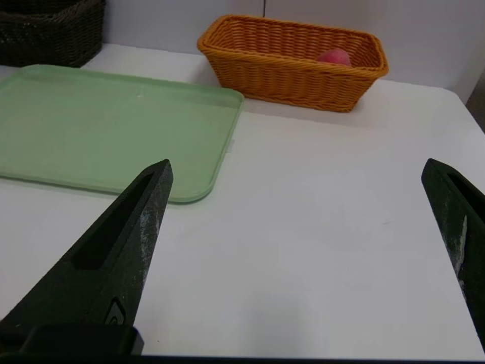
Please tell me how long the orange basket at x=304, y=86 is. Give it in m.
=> 0.267 m
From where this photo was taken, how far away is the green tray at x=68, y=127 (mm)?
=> 447 mm
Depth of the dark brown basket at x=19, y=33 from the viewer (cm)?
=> 50.5 cm
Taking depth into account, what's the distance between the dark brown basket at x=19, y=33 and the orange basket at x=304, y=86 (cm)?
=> 45.1 cm
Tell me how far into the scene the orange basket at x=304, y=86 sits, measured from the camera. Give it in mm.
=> 514 mm
